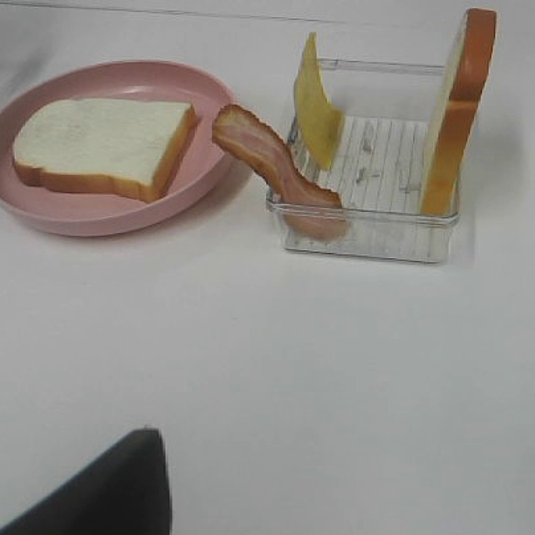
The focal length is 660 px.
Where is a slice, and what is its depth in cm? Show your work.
Location: (93, 145)
Opposite edges: (14, 142), (182, 153)
Size in pixels = sqrt((182 - 14)^2 + (153 - 142)^2) = 168 px
Actual size: about 13.3 cm
Distance from the camera = focal length * actual size / size in pixels = 660 * 13.3 / 168 = 52.2 cm
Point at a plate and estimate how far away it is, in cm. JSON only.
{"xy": [74, 215], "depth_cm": 50.8}
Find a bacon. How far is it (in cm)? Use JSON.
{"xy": [240, 133], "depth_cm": 44.7}
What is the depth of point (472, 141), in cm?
56.8
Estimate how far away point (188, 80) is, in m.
0.591
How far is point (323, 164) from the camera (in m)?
0.542
